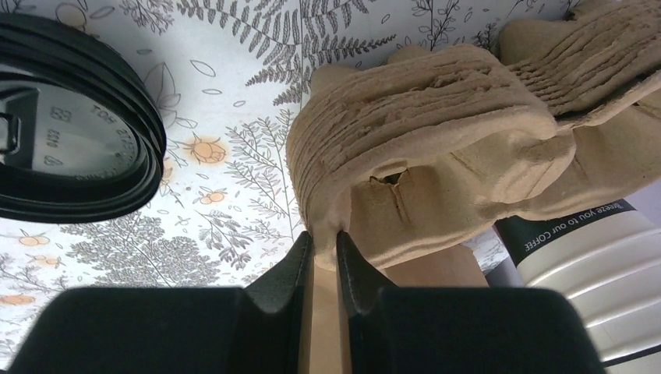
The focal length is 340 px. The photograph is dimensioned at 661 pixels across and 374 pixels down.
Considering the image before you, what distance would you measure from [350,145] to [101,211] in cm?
13.0

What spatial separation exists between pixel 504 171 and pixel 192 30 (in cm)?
14.5

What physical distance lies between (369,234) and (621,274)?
5.60 inches

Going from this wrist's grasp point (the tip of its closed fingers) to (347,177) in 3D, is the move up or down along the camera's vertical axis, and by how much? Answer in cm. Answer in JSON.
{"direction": "up", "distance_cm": 2.4}

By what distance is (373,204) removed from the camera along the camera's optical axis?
0.176 metres

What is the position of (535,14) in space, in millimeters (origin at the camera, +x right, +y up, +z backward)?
(111, 96, -181)

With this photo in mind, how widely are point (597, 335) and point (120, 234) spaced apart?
30.5 centimetres

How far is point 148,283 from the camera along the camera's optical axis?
304 millimetres

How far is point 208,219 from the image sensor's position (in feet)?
0.821

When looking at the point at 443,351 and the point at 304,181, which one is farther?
the point at 304,181

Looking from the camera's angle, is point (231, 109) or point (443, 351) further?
point (231, 109)

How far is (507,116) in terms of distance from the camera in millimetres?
115

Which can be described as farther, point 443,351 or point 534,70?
point 534,70

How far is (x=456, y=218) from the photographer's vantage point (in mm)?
170

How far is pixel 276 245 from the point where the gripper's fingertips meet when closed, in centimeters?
17.3

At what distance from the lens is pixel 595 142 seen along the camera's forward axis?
186 mm

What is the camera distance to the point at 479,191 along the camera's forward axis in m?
0.158

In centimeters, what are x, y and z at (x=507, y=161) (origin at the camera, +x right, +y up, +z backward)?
(7.3, 1.2, -14.0)

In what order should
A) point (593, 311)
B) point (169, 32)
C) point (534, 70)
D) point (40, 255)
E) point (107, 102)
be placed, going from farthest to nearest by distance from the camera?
point (40, 255), point (593, 311), point (534, 70), point (169, 32), point (107, 102)

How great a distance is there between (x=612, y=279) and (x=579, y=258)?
0.058 feet

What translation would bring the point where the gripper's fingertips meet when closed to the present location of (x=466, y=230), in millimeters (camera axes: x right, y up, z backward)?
(70, -1, -19)

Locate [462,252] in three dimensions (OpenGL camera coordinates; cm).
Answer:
(17.2, -8.1, -44.0)

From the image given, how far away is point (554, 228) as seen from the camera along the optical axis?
210 mm

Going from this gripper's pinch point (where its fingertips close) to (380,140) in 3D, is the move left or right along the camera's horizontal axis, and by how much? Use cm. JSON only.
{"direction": "right", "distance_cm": 2.0}

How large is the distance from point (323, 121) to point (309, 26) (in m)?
0.051

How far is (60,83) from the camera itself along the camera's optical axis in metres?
0.107

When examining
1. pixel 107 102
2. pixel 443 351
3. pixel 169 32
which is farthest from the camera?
pixel 169 32
